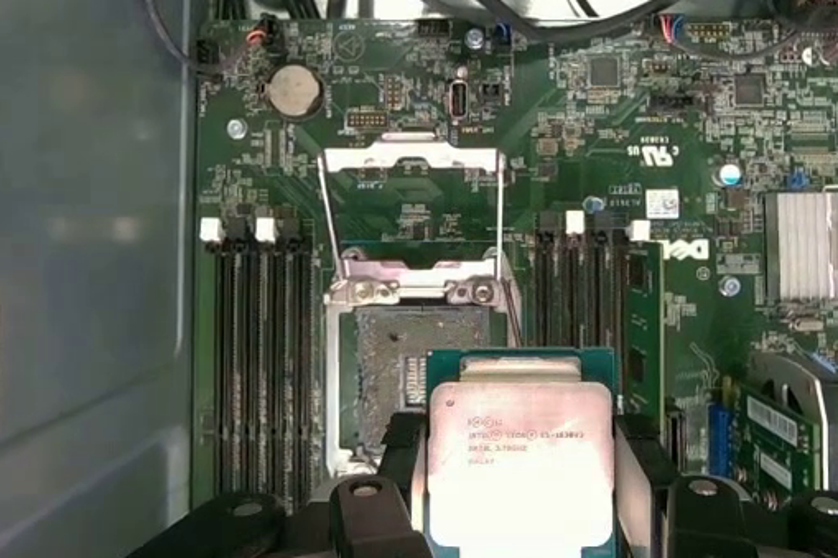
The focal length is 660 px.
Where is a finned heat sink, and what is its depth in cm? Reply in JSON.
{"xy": [827, 246], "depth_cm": 24.8}
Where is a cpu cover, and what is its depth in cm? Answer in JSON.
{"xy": [412, 158], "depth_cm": 25.8}
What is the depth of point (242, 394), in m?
0.25
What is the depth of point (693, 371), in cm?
25.5
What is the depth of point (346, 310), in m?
0.25
